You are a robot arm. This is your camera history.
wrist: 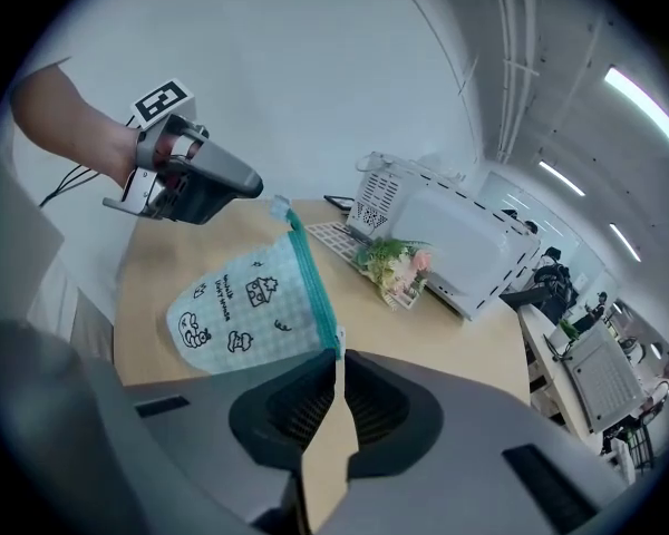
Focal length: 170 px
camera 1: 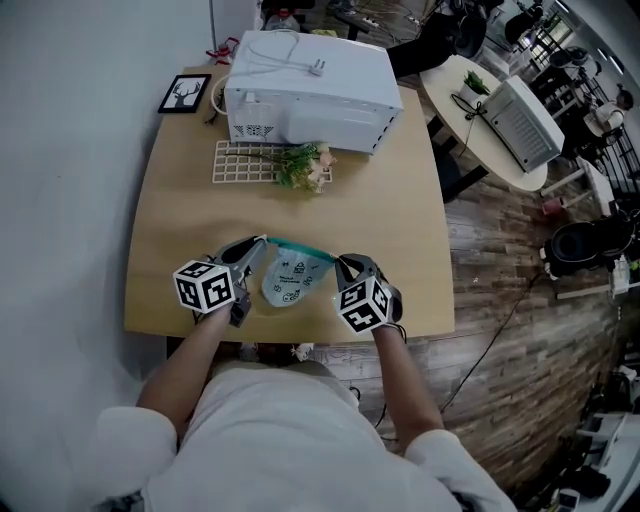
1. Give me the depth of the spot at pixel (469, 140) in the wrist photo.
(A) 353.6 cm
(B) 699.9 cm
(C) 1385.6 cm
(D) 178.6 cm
D
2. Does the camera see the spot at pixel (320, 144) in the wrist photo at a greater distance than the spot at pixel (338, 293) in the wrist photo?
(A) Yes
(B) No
A
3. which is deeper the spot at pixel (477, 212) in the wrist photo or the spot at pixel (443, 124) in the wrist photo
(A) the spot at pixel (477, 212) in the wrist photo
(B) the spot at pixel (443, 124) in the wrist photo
B
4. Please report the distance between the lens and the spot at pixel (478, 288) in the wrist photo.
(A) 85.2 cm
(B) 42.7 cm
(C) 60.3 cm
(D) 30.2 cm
D
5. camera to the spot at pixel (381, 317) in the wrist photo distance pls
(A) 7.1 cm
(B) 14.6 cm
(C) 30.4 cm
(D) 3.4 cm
C
